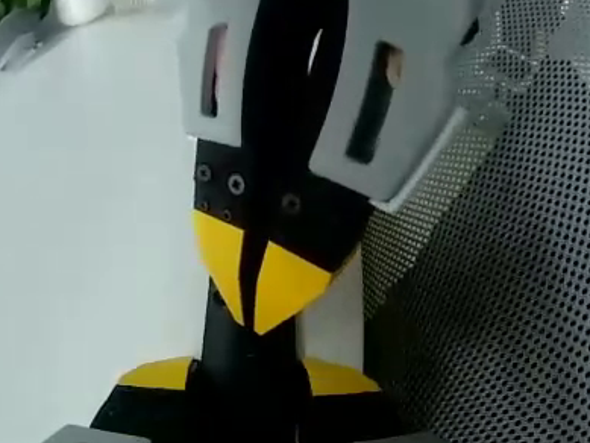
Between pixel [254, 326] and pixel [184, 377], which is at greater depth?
pixel [254, 326]
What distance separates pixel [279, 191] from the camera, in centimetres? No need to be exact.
around 10 centimetres
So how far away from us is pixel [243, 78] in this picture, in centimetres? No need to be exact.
around 9 centimetres
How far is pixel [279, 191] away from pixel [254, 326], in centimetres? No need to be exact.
around 7 centimetres
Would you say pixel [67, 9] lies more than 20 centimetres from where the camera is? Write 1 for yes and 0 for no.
1
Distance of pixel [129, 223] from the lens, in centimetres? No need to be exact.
around 19 centimetres
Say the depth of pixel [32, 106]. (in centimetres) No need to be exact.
around 26 centimetres
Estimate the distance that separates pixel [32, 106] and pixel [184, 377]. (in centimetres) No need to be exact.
around 37 centimetres
